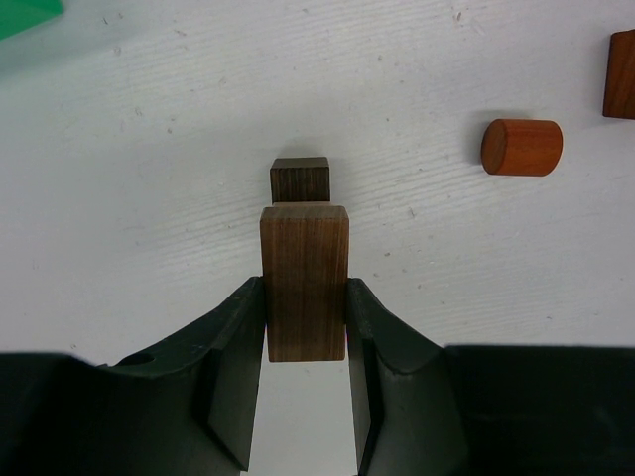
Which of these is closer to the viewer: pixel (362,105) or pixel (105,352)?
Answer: Between pixel (105,352) and pixel (362,105), the nearer to the camera turns out to be pixel (362,105).
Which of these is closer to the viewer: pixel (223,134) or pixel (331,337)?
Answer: Between pixel (331,337) and pixel (223,134), the nearer to the camera turns out to be pixel (331,337).
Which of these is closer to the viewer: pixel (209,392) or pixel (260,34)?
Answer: Between pixel (260,34) and pixel (209,392), the nearer to the camera turns out to be pixel (209,392).
